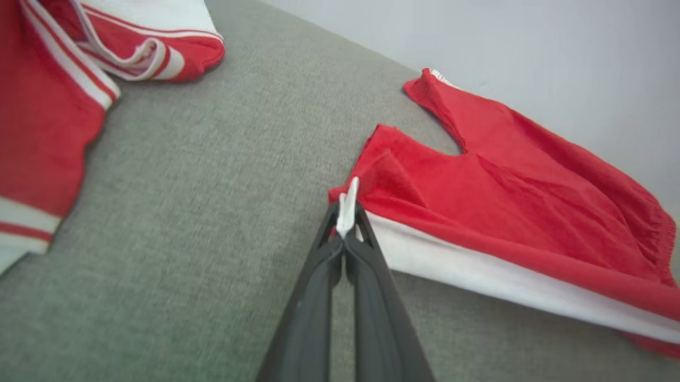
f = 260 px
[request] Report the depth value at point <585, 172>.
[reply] Roughly 26.3 centimetres.
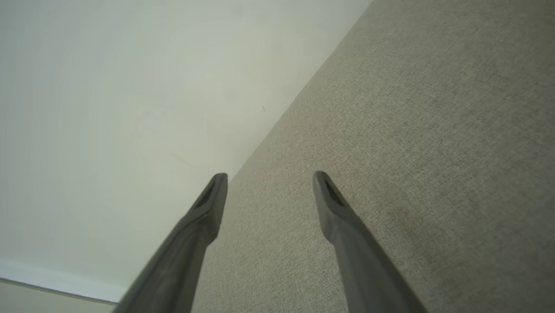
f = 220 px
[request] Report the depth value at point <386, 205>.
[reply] Roughly 15.1 centimetres.
